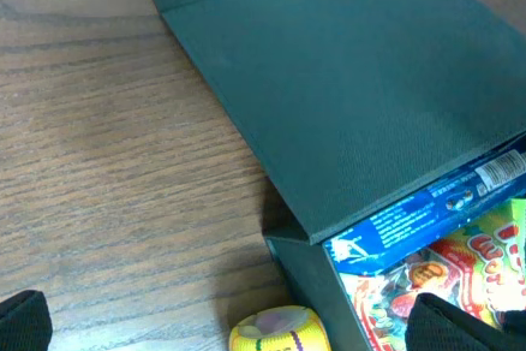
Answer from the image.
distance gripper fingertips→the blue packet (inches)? 7.3
